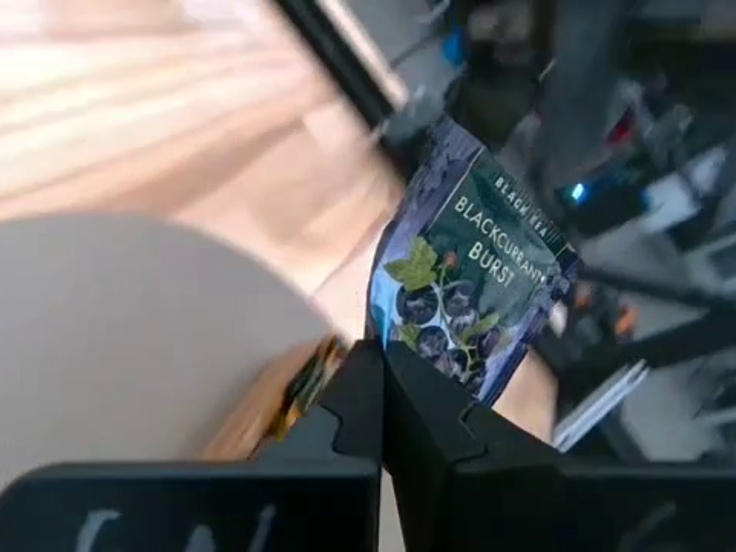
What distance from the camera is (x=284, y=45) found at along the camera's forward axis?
0.555 meters

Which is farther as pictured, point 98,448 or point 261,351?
point 261,351

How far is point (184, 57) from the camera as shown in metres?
0.420

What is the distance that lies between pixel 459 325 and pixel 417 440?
4.2 centimetres

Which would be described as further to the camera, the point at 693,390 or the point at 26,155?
the point at 693,390

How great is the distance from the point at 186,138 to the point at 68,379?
21.1 centimetres

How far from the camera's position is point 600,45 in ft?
0.504

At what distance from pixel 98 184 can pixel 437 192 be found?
275 millimetres

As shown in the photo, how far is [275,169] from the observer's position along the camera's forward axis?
44.4 cm

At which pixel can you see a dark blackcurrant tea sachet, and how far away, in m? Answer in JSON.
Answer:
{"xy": [471, 284], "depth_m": 0.112}

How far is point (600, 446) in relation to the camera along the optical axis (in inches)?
27.25

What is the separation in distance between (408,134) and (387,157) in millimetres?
37

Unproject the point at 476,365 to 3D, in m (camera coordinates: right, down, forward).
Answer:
(0.025, 0.021, 0.117)

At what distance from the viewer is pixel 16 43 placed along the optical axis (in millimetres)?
304

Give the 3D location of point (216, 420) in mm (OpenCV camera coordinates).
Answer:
(-91, 87, 292)

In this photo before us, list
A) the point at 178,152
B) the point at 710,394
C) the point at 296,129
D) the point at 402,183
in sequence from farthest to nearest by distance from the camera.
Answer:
the point at 710,394 > the point at 402,183 > the point at 296,129 > the point at 178,152

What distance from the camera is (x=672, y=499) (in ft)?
0.116

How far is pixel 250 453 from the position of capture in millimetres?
243
